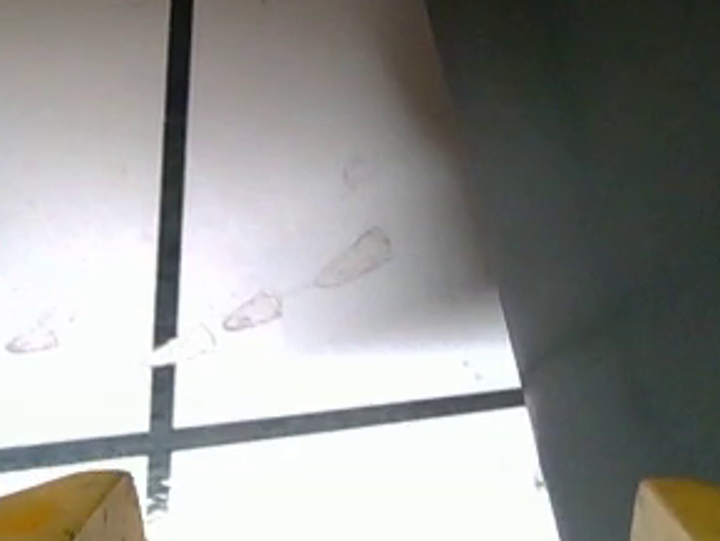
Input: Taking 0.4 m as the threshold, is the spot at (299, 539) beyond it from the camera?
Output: no
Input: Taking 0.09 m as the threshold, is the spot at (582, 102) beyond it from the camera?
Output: yes
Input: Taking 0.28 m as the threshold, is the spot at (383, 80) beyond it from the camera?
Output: no
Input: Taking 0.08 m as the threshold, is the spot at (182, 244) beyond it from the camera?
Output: yes
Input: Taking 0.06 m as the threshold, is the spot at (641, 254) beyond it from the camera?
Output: yes
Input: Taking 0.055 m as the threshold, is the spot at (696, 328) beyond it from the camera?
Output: yes
